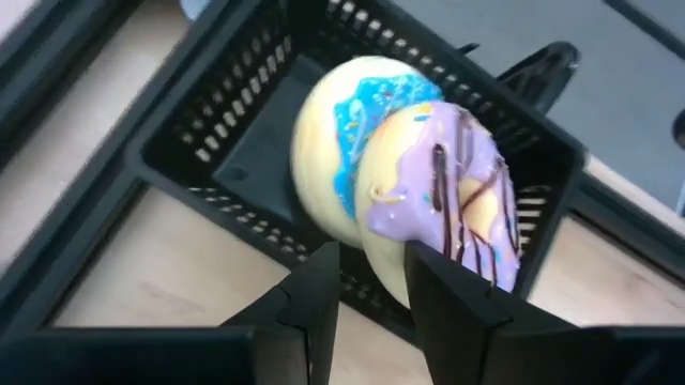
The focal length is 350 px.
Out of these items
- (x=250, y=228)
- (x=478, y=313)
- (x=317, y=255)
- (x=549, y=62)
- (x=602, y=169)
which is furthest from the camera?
(x=602, y=169)

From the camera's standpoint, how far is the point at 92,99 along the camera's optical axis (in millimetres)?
163

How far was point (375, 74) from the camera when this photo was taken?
129 mm

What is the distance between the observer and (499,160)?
4.73 inches

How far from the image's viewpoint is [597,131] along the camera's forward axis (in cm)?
127.8

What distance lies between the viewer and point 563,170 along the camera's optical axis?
0.146 metres

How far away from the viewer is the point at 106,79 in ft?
0.543

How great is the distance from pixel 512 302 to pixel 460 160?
5.5cm

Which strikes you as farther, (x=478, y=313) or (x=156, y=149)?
(x=156, y=149)

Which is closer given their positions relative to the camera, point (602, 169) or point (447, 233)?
point (447, 233)

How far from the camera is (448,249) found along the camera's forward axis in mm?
103

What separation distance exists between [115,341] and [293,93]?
6.43 inches

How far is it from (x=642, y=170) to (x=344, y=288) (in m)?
1.628

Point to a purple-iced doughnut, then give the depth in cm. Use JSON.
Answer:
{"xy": [450, 193], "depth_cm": 10.6}

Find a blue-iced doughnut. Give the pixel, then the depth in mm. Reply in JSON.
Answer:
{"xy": [332, 139], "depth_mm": 123}

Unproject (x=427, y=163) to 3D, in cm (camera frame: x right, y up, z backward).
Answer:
(2.5, 1.0, -10.4)

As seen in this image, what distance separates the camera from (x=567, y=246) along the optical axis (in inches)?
8.29

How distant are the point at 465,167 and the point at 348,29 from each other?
0.088m

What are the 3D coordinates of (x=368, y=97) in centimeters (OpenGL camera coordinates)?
(0.9, 3.5, -12.5)

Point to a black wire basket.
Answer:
(215,119)
